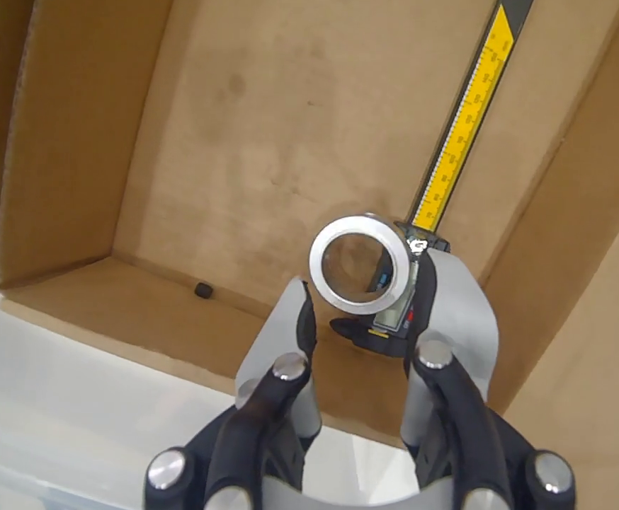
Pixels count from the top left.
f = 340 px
At what distance from the camera does point (262,71) appear? -> 17.3 cm
What distance is point (387,102) from the camera at? -> 16.9 cm
Kindly provide the distance between point (204,88) and the caliper near (471,97). -> 12.9 cm
Can you tell me whether point (30,69) or the caliper near (471,97) is closer to the camera? -> Point (30,69)
I'd like to know which is nearer the camera: point (204,88) or point (126,320). -> Point (126,320)
